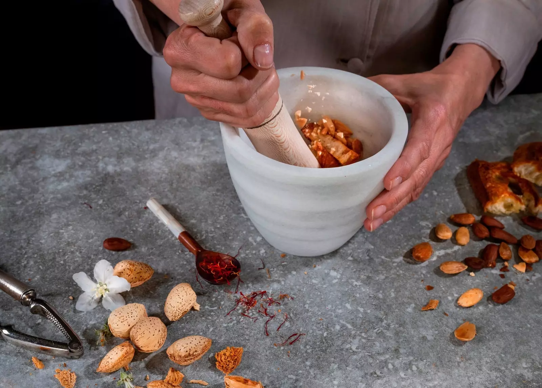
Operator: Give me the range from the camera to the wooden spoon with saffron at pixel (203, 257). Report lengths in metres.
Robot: It's 0.564 metres away.
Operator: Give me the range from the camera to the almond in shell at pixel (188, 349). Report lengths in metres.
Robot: It's 0.506 metres away.
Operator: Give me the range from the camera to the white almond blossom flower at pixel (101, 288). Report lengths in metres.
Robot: It's 0.539 metres away.
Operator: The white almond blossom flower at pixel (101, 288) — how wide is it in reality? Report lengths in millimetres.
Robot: 38 millimetres
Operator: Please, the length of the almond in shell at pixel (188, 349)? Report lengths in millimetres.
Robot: Looks like 33 millimetres.
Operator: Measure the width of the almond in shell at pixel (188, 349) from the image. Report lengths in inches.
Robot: That'd be about 0.7 inches.
